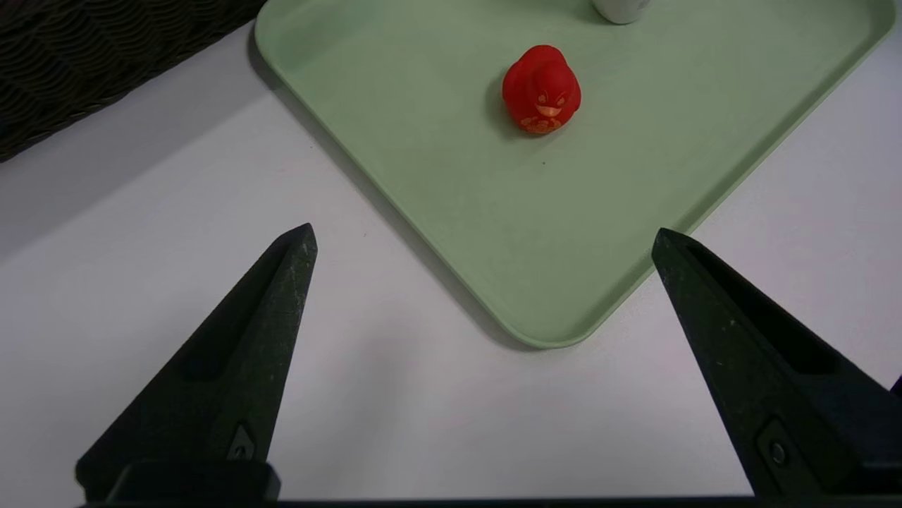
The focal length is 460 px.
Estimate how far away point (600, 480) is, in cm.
22.7
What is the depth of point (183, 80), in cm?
26.7
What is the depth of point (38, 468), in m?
0.207
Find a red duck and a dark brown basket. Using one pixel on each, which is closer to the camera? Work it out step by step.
Red duck: pixel (540, 90), depth: about 24.5 cm
Dark brown basket: pixel (63, 63), depth: about 21.0 cm
Comparison: 21.0 < 24.5
Closer: dark brown basket
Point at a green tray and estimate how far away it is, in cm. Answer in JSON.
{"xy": [635, 183], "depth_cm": 27.4}
